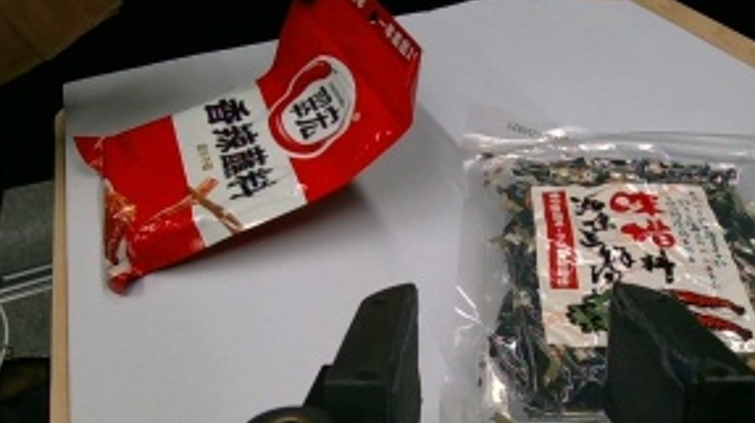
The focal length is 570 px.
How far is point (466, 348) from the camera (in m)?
0.263
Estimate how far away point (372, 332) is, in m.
0.086
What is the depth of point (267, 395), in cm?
25.5
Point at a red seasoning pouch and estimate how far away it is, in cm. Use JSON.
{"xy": [251, 132], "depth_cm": 35.6}
